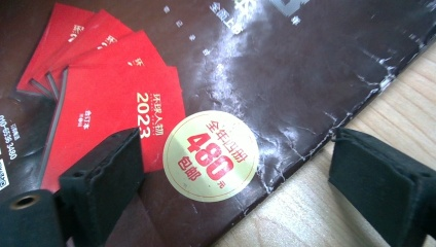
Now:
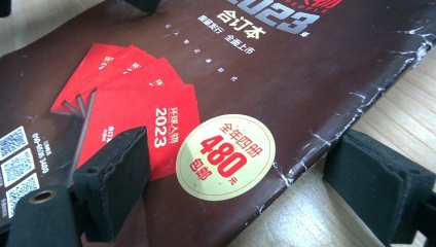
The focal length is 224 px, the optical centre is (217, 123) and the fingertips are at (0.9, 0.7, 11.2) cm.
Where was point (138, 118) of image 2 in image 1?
[118, 104]
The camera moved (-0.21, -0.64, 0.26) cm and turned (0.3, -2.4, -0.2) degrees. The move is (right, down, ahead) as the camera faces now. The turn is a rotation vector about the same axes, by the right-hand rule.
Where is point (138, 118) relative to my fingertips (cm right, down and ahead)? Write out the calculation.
In image 1: (118, 104)
Lens distortion: small
With the camera's turn undone = (118, 104) rotated by (-0.3, 2.4, 0.2) degrees = (129, 105)
Disparity in y = 105 - 118 = -13 px
Pixels from centre = 105 - 123 = -18 px
Depth = (focal length * move down - pixels from centre * move ahead) / disparity = (224 * (-0.64) - (-18) * 0.26) / (-13) = (-143.36 - (-4.68)) / (-13) = -138.68 / (-13) = 10.7 cm
Right of the camera = (x - centre x) * depth / focal length = (138 - 217) * 10.7 / 224 = -3.8 cm
Down from the camera = (y - centre y) * depth / focal length = (118 - 123) * 10.7 / 224 = -0.2 cm
Offset = (right, down, depth) - fingertips = (-3.8, -0.2, 10.7) - (0.9, 0.7, 11.2) = (-4.7, -0.9, -0.5) cm
Between the fingers? maybe
